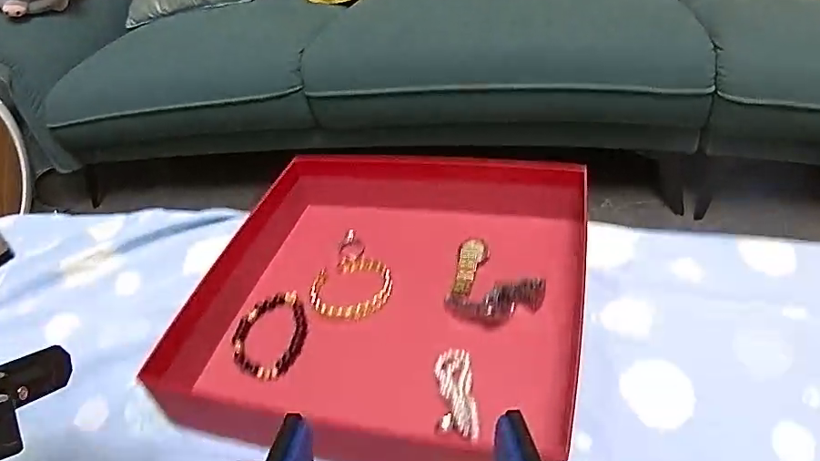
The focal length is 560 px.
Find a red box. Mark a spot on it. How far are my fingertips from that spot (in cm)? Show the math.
Where the fingertips would meet: at (405, 432), depth ≈ 12.9 cm
Red box: at (362, 380), depth ≈ 33.4 cm
Forward = object depth - fingertip depth = 33.4 - 12.9 = 20.5 cm
Right of the fingertips ≈ -2.4 cm
Down from the fingertips ≈ 2.5 cm
Straight-line distance = √(forward² + right² + down²) = √(20.5² + (-2.4)² + 2.5²) = 20.8 cm
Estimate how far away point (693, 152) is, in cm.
89.5
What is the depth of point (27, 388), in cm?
18.5
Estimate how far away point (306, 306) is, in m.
0.39
